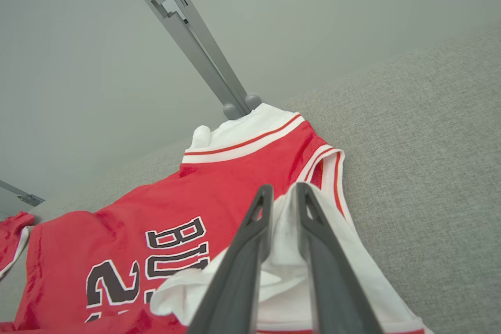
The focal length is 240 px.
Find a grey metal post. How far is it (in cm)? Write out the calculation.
Pixel: (199, 47)
Edge pixels: (189, 61), (216, 42)
Size in the image = √((216 − 189)² + (61 − 42)²) = 33 px
Actual size ≈ 7.6 cm
Depth = focal length × actual size ÷ size in the image = 240 × 7.6 ÷ 33 = 55.3 cm
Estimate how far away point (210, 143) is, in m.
0.303
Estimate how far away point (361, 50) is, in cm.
53.1
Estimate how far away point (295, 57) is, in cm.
54.5
